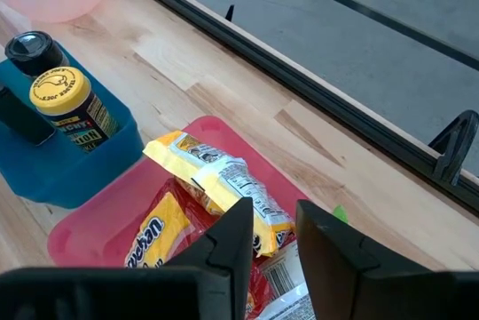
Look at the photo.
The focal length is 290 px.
1. Which direction, right or left, would a robot push the yellow-capped jar to get it to the yellow bag seen at <215, 173>?
A) left
B) right
B
2. Taking the yellow bag seen at <215, 173> as the starting point, is the yellow-capped jar up or down in the frame?
A) down
B) up
B
